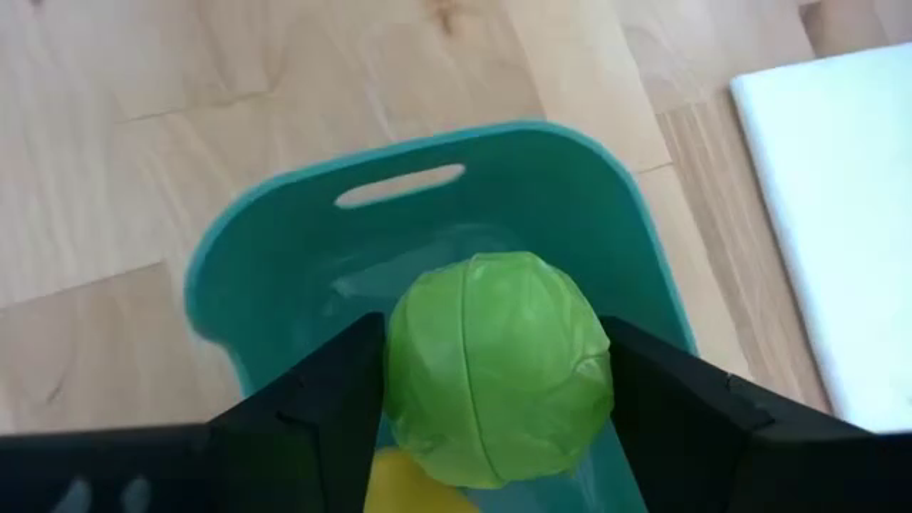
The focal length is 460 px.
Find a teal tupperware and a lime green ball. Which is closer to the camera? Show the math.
Teal tupperware: pixel (305, 262), depth ~ 14.1 cm
Lime green ball: pixel (502, 396), depth ~ 9.3 cm
Depths: 9.3 < 14.1
Closer: lime green ball
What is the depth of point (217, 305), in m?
0.10
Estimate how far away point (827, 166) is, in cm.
19.6
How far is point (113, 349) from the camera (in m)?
0.14
